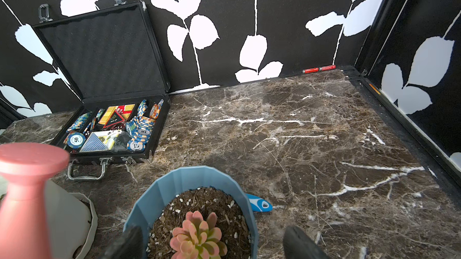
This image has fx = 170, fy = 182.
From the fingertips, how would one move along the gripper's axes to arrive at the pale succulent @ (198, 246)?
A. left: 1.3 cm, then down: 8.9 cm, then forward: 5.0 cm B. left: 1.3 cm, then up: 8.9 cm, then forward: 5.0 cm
A. left: 1.3 cm, then down: 8.9 cm, then forward: 5.0 cm
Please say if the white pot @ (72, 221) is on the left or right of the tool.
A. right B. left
B. left
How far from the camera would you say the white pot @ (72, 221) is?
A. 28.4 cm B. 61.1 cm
A. 28.4 cm
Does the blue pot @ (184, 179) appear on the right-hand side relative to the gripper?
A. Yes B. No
B. No
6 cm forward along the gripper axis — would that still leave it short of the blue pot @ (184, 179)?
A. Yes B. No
A. Yes
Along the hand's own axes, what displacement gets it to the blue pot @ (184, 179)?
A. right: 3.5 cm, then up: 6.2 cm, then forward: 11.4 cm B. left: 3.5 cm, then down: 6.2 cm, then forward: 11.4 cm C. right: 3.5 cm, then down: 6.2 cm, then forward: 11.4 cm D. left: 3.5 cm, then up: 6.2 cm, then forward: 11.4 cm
B. left: 3.5 cm, then down: 6.2 cm, then forward: 11.4 cm
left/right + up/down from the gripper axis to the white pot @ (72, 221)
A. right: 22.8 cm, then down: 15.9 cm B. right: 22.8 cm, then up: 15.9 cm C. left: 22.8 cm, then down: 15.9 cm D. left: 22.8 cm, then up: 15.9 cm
C. left: 22.8 cm, then down: 15.9 cm
